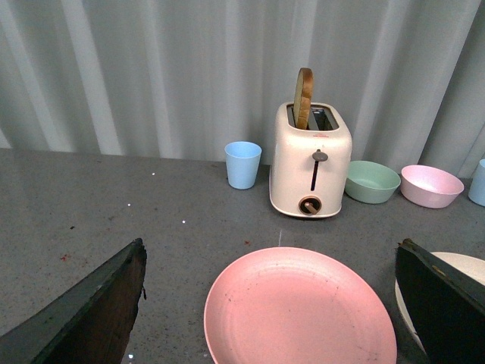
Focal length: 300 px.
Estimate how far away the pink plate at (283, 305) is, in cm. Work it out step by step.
Physical size ~ 22.5 cm
Edges: (205, 305), (383, 305)
Size in the image = 383 - 205 = 178 px
Distance = focal length * physical size / size in the image = 300 * 22.5 / 178 = 37.9 cm
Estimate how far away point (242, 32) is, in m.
0.61
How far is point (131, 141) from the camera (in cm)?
78.1
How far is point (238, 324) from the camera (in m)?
0.38
